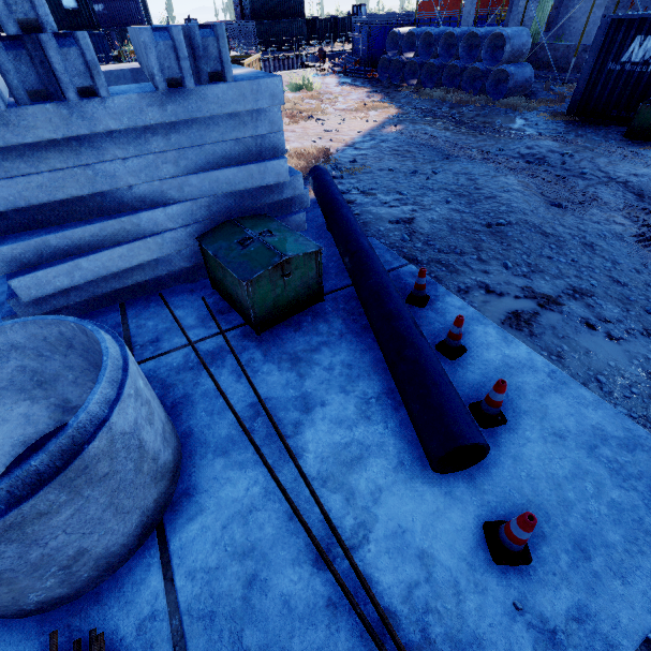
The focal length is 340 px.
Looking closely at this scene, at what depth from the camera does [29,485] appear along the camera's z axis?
176cm

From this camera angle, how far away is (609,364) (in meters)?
3.74

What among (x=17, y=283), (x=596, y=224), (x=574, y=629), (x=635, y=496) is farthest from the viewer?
(x=596, y=224)

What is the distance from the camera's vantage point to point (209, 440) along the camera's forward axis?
3215 mm

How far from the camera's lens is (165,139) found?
3916 mm

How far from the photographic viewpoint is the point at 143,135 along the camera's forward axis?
149 inches

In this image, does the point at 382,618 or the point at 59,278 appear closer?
the point at 382,618

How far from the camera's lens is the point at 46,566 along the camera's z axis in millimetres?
2026

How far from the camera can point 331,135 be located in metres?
10.9

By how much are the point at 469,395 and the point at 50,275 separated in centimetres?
482

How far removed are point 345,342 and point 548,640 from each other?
2.82 m

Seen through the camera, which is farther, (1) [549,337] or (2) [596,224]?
(2) [596,224]

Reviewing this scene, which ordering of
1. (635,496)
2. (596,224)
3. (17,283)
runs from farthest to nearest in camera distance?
(596,224) → (17,283) → (635,496)

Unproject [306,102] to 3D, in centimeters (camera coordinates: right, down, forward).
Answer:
(-91, -1051, 1591)

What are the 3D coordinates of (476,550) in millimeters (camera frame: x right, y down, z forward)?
(1087, 1618, 2519)

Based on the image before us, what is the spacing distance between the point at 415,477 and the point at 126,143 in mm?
4530

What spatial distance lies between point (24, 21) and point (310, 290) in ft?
11.8

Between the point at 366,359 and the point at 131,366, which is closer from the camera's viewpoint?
the point at 131,366

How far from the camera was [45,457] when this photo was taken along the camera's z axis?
5.92ft

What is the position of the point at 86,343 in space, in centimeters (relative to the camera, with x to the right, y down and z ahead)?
(-193, 14, 275)

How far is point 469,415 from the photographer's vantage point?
2.84 meters

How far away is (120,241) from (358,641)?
458 centimetres

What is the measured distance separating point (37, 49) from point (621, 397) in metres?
6.43
